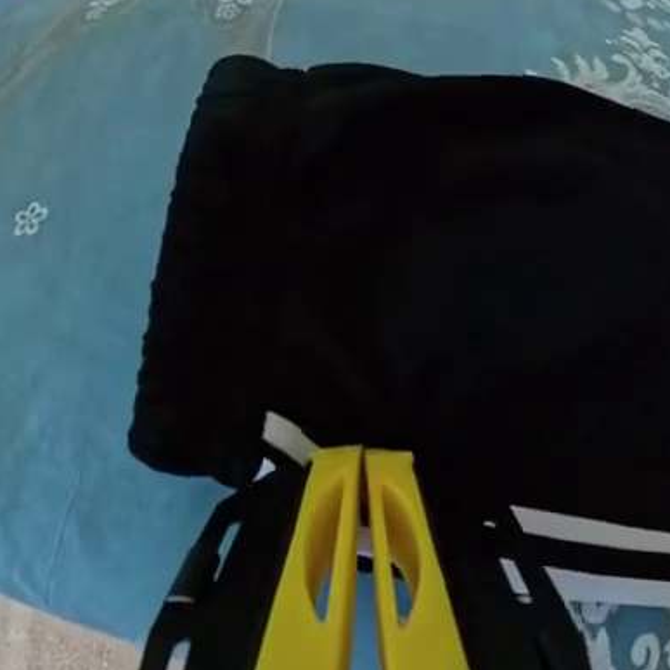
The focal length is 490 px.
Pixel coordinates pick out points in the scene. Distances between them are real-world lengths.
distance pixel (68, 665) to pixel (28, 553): 911 mm.
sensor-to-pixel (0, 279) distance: 312 mm.
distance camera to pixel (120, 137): 357 mm.
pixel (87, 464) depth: 265 mm.
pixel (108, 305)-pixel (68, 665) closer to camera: Pixel (108, 305).
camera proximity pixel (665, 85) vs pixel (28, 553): Pixel (28, 553).
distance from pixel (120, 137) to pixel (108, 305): 148 mm.
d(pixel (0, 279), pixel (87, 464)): 160 mm.
